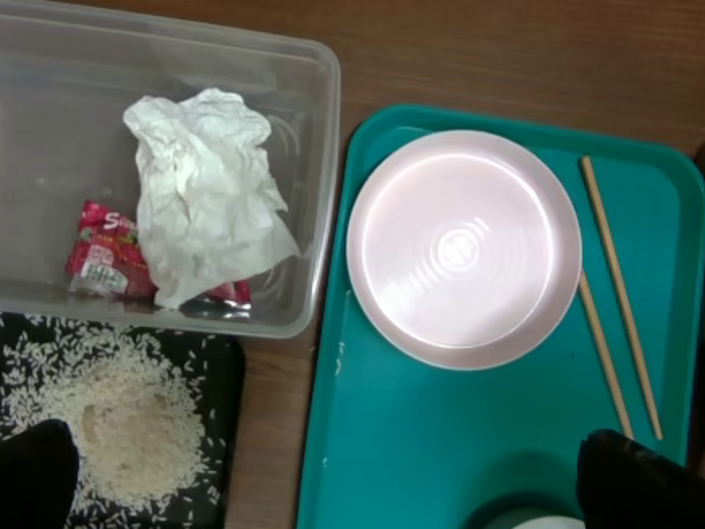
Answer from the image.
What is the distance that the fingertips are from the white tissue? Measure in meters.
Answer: 0.296 m.
